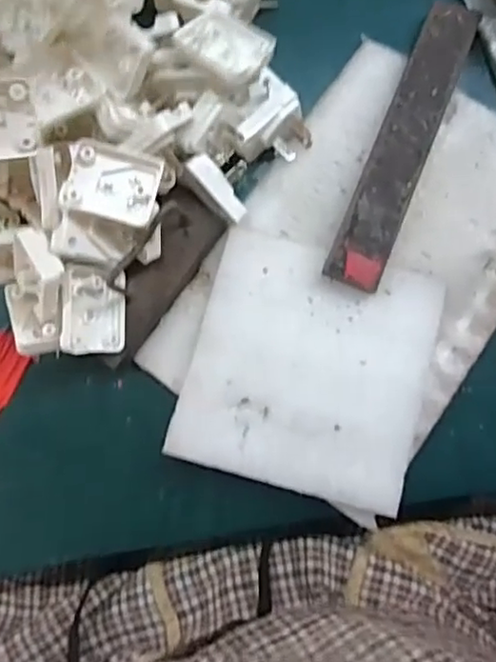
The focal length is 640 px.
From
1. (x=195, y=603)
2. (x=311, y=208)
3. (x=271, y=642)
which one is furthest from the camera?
(x=195, y=603)

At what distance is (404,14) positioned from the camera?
39.7 centimetres

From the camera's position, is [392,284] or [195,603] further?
[195,603]

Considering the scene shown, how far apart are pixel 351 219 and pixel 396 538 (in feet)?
0.783

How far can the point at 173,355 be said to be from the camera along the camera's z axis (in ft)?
1.315

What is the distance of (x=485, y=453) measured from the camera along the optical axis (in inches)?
15.19

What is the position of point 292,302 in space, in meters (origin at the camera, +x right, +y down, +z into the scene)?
(0.026, -0.018, 0.377)

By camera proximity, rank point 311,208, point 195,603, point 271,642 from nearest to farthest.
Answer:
point 271,642 → point 311,208 → point 195,603

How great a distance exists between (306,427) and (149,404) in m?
0.098

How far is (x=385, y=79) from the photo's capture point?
0.387 metres

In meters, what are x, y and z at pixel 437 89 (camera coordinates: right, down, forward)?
(0.114, -0.145, 0.368)

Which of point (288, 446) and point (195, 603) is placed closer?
point (288, 446)

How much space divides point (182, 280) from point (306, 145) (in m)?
0.114

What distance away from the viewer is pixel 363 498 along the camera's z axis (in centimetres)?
37.1

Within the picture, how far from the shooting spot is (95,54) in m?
0.336

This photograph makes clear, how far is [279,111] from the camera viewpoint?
1.210 feet

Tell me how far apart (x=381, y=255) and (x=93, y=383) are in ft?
0.634

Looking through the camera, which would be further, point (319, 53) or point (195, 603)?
point (195, 603)

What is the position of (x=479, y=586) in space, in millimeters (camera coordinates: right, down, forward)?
(162, 175, 472)

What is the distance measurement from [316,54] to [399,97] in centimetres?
6.9

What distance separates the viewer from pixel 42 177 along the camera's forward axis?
13.45 inches

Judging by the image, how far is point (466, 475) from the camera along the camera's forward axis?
389 mm

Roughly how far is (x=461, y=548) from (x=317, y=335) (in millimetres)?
204
